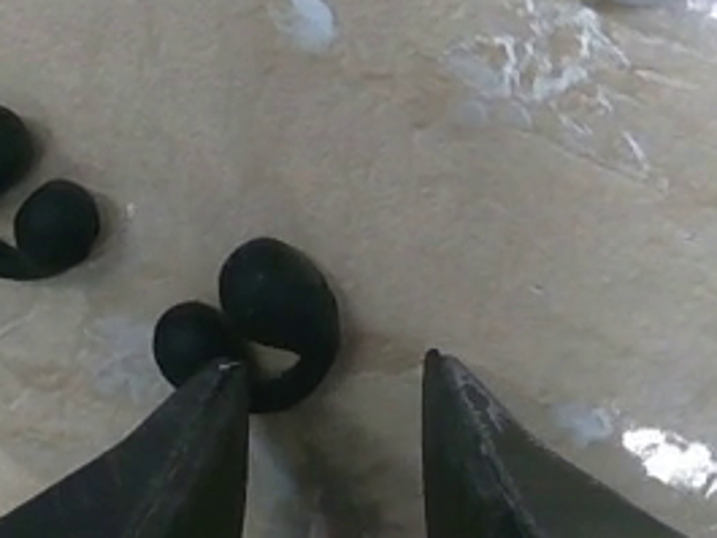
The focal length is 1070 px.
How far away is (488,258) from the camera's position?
0.504 ft

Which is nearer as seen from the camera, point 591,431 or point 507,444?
point 507,444

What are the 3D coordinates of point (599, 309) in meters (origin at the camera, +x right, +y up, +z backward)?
(0.034, -0.006, -0.153)

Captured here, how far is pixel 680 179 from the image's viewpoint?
14.9 cm

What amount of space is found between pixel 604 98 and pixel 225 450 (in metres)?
0.07

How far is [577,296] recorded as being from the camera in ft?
0.50

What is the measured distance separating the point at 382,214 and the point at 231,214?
0.02 m

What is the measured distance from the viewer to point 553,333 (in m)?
0.15

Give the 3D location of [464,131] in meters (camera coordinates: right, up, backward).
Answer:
(0.015, 0.020, -0.151)

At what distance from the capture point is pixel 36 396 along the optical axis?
0.16 meters

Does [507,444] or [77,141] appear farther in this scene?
[77,141]

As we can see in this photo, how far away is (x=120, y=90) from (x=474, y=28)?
0.05m

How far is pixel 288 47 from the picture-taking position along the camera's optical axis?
5.94 inches

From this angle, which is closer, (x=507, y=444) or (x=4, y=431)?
(x=507, y=444)

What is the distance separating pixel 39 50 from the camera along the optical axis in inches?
6.07

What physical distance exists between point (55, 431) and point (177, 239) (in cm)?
3.6

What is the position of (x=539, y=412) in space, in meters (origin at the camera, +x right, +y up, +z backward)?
(0.026, -0.021, -0.157)

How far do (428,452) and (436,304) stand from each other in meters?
0.03

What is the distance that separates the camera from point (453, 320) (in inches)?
6.13

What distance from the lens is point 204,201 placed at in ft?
0.51

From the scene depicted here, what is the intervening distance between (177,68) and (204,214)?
0.02 m
